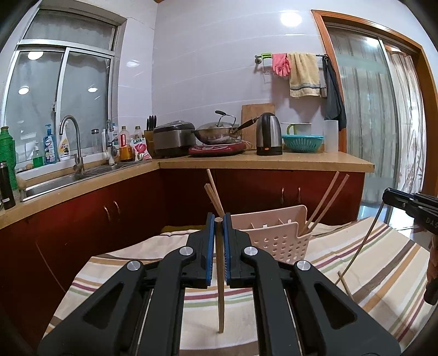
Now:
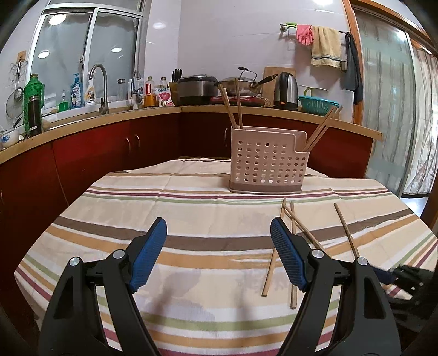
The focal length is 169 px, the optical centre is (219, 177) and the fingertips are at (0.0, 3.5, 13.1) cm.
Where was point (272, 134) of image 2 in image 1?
[273, 228]
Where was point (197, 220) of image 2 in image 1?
[200, 328]
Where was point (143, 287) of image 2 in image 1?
out of view
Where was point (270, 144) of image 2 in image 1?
[270, 238]
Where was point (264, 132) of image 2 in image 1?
[264, 228]
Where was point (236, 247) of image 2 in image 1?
[247, 354]
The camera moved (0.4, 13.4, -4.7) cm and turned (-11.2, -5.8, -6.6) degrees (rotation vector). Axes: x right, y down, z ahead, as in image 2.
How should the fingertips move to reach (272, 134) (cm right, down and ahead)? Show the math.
Same point in image 1: (273, 228)
Lens distortion: too large to triangulate
Estimated depth: about 32.4 cm
Right of the camera: about 10.8 cm
Down from the camera: about -8.6 cm
Offset = (right, down, depth) - fingertips = (10.8, -8.6, 32.4) - (0.0, 3.5, 13.1) = (10.8, -12.1, 19.3) cm
Would closing now pinch that exact spot? no
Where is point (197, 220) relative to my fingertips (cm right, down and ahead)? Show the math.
Same point in image 1: (200, 328)
Lens distortion: too large to triangulate
Estimated depth: about 29.7 cm
Right of the camera: about -4.0 cm
Down from the camera: about 7.8 cm
Offset = (right, down, depth) - fingertips = (-4.0, 7.8, 29.7) - (0.0, 3.5, 13.1) = (-4.0, 4.3, 16.6) cm
Would closing now pinch that exact spot? no
